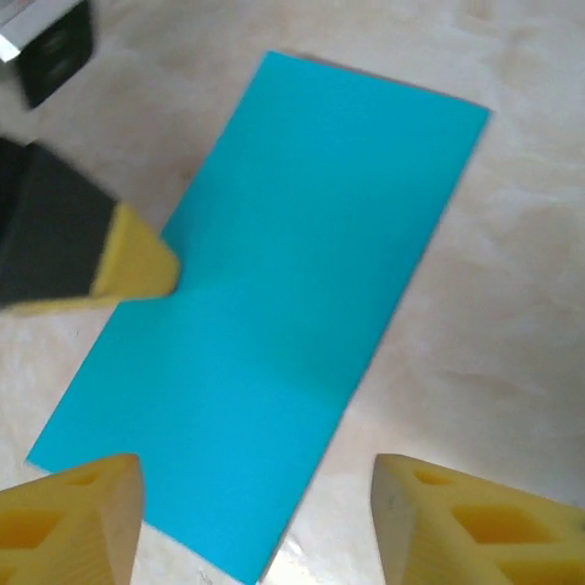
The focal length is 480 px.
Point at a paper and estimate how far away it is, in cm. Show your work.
Location: (291, 294)
Endpoints: (145, 515), (395, 83)
Size in pixels = √((395 − 145)² + (515 − 83)²) = 499 px
Actual size ≈ 20.3 cm
Depth = focal length × actual size / size in pixels = 480 × 20.3 / 499 = 19.5 cm
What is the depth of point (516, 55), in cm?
17.7
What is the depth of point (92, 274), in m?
0.163
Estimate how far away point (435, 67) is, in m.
0.191
